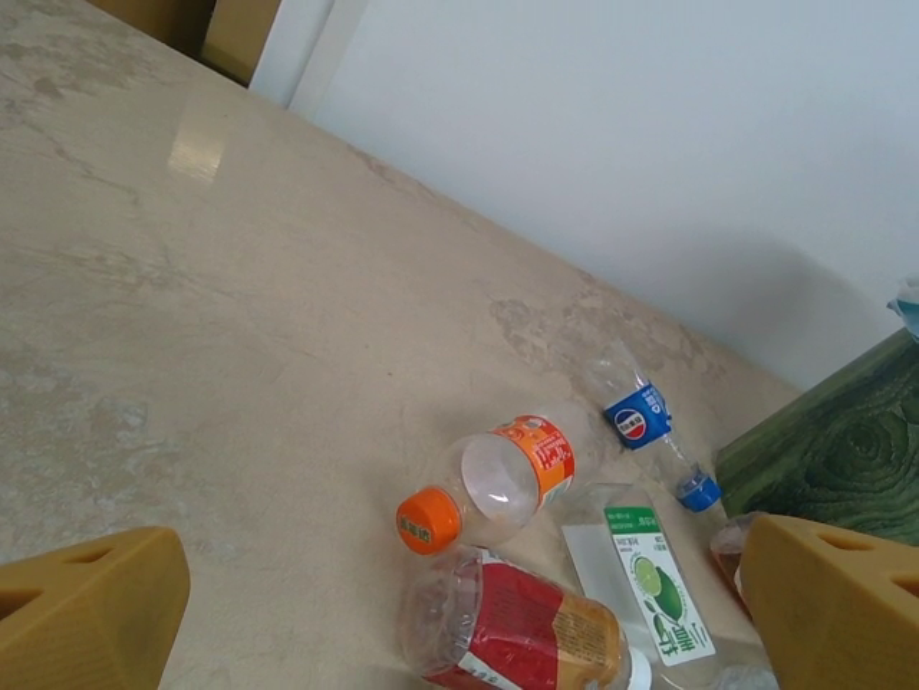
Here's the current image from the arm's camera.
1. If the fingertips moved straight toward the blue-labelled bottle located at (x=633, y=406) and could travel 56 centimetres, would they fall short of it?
Nope
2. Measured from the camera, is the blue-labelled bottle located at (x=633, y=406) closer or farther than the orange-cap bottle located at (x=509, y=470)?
Farther
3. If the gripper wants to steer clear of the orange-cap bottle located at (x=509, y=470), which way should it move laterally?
Left
